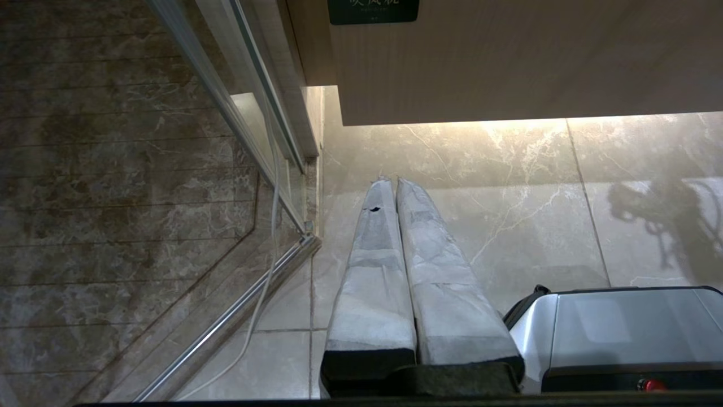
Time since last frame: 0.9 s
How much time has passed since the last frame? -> 0.9 s
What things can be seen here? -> Taped gripper fingers, floor tiles, glass panel, pale cable, wooden panel, silver-grey device
Camera distance of the tiled floor @ (509, 187), in centimetres? -> 78.2cm
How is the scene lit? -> A warm glow lights the floor beneath the wooden panel, while the left side is darker.
What's the camera's distance to point (210, 166), in centimetres? -> 79.1cm
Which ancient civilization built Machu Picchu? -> Machu Picchu was built by the Inca.
please estimate depth for point (192, 250)
Answer in centimetres. -> 72.3cm
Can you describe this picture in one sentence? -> Two gripper fingers wrapped in pale tape point across a tiled floor, with a metal-framed glass panel on the left and a wooden panel above.
Let me know the depth of point (46, 43). Answer in centimetres. -> 92.0cm
